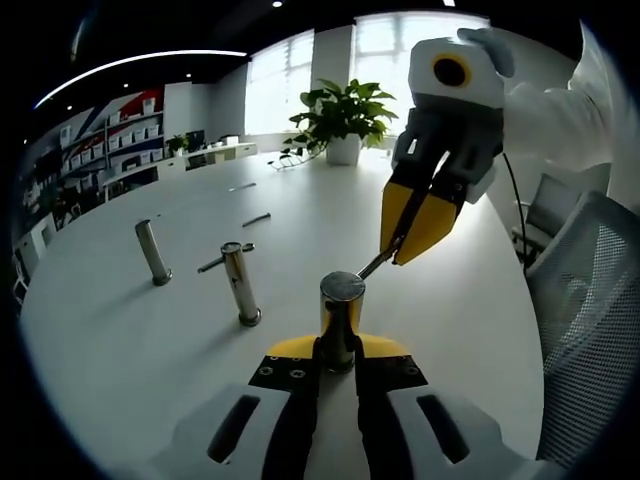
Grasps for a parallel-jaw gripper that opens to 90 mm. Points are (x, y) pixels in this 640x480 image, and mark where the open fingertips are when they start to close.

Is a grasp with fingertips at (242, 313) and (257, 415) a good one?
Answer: No

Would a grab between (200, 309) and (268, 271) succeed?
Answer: Yes

